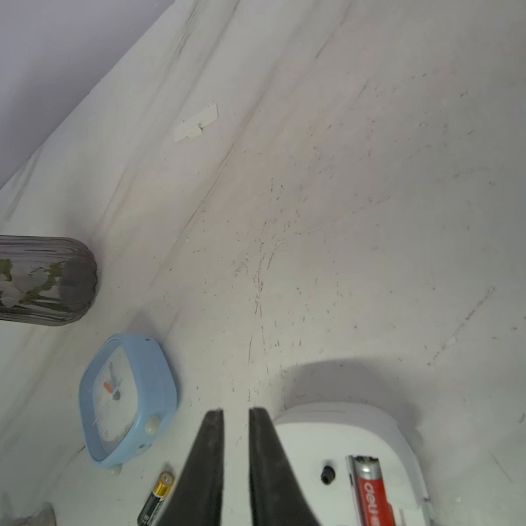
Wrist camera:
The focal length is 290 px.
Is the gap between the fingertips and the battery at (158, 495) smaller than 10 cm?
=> No.
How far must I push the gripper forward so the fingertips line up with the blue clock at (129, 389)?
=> About 0.123 m along the axis.
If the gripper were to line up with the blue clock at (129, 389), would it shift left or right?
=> My answer: left.
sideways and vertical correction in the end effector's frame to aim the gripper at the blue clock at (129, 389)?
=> You'd move 0.095 m left and 0.129 m down.
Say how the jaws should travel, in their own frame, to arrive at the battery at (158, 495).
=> You'd move 0.067 m left, 0.199 m down and 0.079 m forward.
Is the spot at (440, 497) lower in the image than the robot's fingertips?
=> Yes.
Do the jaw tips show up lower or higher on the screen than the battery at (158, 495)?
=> In the image, the jaw tips appear higher than the battery at (158, 495).
